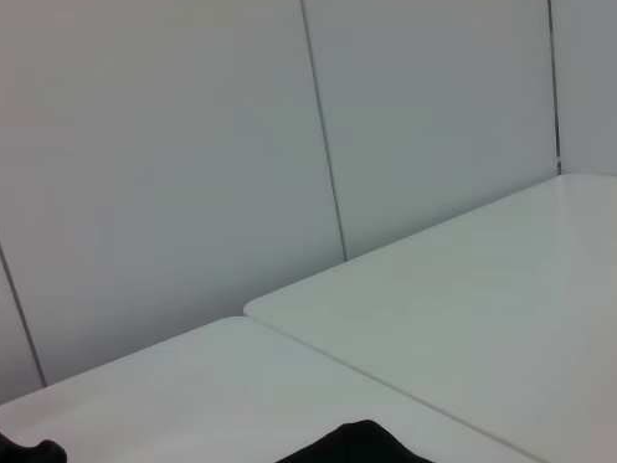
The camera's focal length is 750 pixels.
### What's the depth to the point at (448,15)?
39.9 in.

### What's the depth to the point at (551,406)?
22.5 in.

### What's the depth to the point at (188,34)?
33.2 in.

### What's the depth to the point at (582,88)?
43.2 in.

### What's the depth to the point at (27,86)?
30.5 in.

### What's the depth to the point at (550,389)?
23.4 in.

